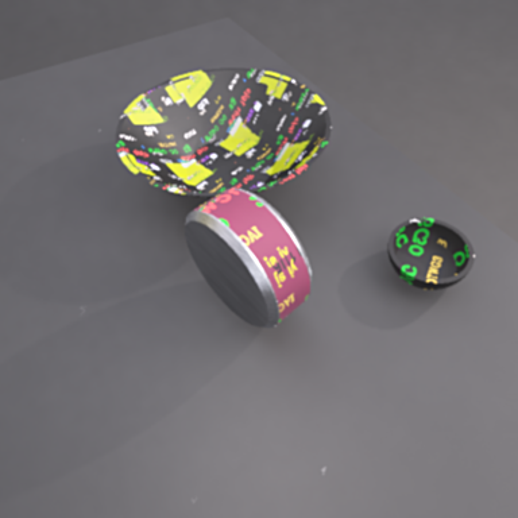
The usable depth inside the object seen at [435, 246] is 1.4 cm.
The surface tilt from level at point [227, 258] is 90°.
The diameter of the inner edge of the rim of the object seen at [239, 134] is 16.3 cm.
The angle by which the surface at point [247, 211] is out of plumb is 87°.
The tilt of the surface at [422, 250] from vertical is 90°.
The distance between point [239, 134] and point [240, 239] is 21.2 cm.
